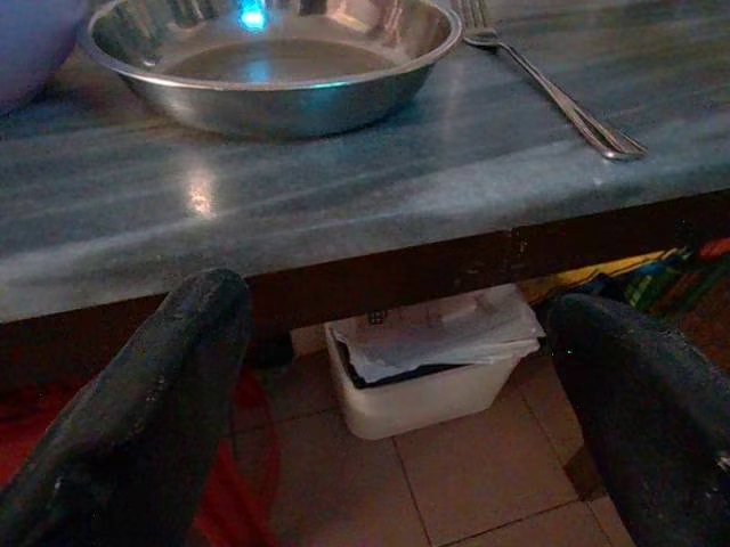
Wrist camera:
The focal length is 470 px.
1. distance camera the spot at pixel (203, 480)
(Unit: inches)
2.9
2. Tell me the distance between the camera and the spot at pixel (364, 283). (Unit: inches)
6.9
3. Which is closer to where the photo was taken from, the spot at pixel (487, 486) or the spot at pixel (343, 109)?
spot at pixel (343, 109)
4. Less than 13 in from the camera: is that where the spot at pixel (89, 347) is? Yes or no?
Yes.
